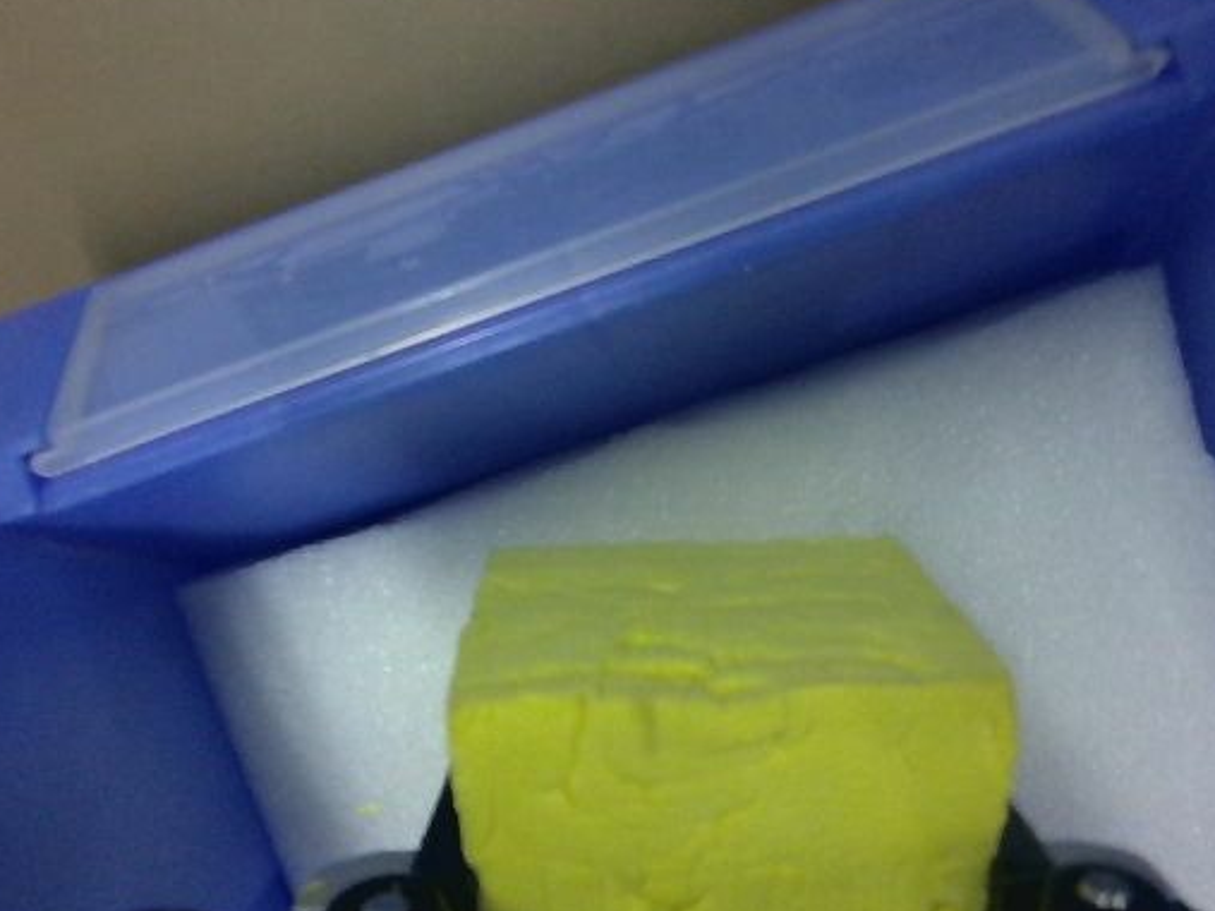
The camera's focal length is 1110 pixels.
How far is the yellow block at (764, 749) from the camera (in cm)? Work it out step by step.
Real size ~ 6.7 cm
Edges: (449, 749), (1017, 749)
Apparent size = 1017 - 449 = 568 px
Depth = focal length * real size / apparent size = 1110 * 6.7 / 568 = 13.1 cm
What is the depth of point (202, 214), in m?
0.221
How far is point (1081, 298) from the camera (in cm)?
18.9
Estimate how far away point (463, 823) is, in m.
0.132
